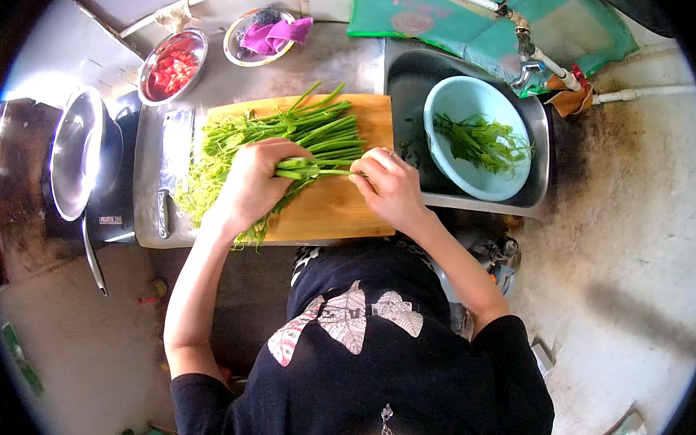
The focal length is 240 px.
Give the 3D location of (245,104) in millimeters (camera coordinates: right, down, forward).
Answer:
(-208, -229, 426)

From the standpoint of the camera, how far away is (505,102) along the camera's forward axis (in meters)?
0.531

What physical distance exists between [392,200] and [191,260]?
25.7cm

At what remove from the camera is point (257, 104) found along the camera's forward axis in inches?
16.90

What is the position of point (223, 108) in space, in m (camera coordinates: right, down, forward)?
(-0.257, -0.226, 0.420)

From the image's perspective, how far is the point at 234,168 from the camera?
0.754 ft

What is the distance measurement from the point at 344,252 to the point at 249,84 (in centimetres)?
41.2

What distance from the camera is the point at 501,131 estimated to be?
58.9 cm

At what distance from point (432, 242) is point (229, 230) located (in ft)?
0.858

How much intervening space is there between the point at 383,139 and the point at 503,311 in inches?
14.57

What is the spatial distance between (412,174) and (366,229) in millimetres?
193

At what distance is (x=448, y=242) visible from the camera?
33.3 cm

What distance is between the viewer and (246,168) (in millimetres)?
221

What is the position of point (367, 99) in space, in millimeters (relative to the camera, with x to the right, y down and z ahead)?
(38, -233, 441)

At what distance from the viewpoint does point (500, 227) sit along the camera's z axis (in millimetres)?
715

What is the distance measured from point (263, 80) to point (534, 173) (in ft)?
2.484

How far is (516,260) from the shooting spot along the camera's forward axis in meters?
0.780

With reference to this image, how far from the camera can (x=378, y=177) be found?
1.004 ft
